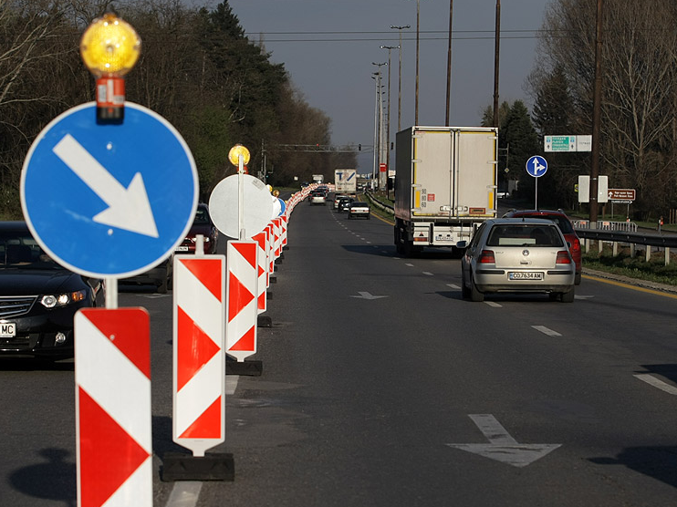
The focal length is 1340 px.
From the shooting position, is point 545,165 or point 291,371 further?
point 545,165

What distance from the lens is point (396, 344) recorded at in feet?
51.9

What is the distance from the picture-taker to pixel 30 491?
7417 mm

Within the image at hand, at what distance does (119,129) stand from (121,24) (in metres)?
0.39

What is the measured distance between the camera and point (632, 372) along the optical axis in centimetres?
1332

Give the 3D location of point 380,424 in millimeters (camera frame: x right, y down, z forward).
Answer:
(313, 1264, 9878)

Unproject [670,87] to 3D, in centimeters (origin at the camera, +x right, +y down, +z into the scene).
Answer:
(1900, -954, 7701)

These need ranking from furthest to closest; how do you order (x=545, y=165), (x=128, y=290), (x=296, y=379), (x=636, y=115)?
(x=636, y=115) → (x=545, y=165) → (x=128, y=290) → (x=296, y=379)

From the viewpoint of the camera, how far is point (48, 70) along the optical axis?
2278 inches

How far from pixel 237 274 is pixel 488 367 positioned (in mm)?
2775

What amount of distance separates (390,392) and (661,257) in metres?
25.8

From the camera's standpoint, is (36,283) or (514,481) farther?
(36,283)

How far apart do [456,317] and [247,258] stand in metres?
7.27

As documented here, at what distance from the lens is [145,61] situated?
70.6m

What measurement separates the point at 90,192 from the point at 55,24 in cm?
4930

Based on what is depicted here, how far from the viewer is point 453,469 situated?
816 cm

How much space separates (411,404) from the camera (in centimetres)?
1096

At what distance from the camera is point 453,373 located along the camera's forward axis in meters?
13.1

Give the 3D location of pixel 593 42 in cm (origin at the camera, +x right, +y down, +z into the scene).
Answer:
(1468, -1216, 7734)

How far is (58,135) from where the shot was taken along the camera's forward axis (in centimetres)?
499

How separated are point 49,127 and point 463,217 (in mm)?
35169

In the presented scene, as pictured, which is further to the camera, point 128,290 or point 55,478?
point 128,290

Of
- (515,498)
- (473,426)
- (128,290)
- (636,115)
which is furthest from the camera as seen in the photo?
(636,115)
